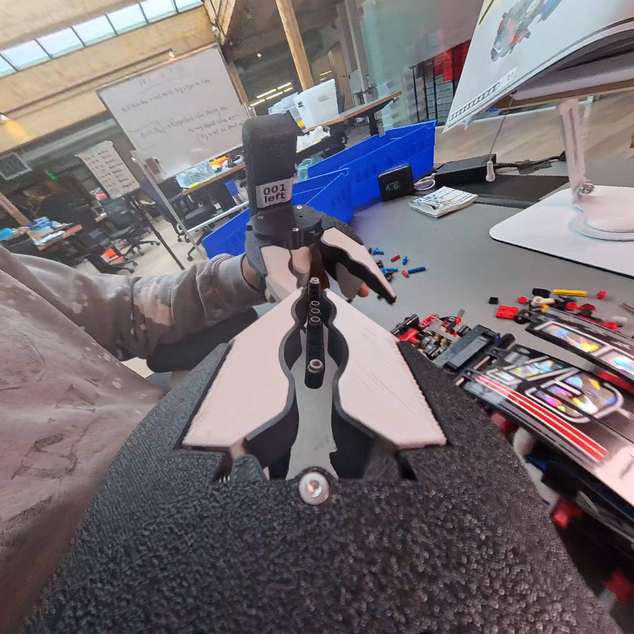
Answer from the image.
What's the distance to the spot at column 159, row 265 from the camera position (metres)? About 3.891 metres.
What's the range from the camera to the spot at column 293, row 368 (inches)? About 12.3 inches from the camera.
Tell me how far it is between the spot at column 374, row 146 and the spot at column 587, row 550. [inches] approx 37.0 inches
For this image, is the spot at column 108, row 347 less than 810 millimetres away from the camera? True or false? true
